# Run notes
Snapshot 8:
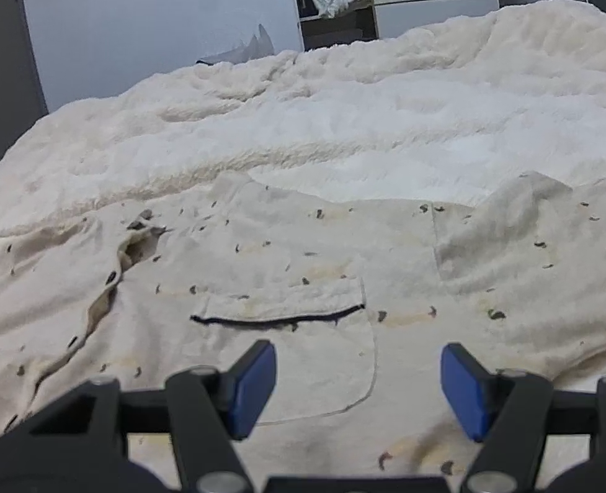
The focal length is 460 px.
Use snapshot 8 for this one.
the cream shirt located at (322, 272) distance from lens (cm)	31.0
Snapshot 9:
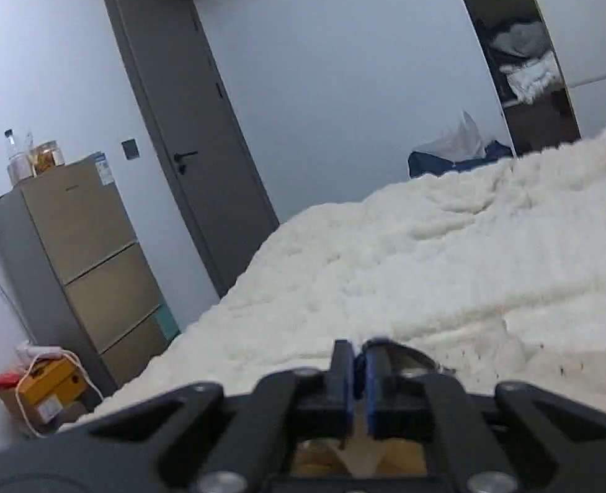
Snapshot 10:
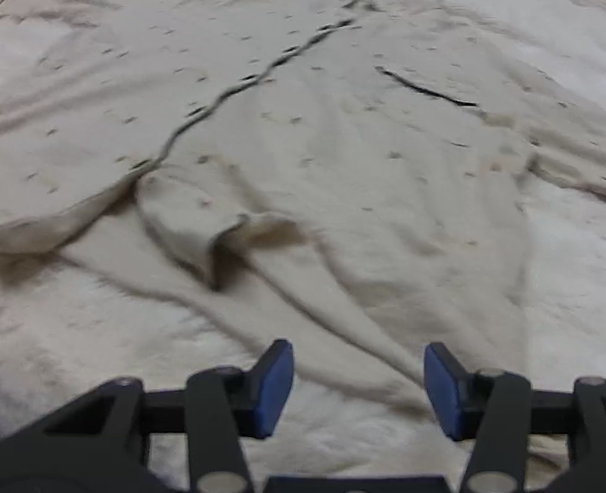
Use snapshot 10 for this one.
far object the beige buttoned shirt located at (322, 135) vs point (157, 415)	beige buttoned shirt located at (322, 135)
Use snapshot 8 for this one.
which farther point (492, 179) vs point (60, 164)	point (60, 164)
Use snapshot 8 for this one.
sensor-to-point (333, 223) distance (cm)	36.9
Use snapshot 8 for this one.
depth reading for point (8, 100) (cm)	202.1
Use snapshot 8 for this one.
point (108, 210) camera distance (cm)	48.6
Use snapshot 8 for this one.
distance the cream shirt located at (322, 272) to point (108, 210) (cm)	29.7
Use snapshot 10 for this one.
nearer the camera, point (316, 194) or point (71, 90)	point (316, 194)
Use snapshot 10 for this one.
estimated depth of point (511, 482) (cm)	5.3
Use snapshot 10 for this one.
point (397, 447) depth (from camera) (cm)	19.2
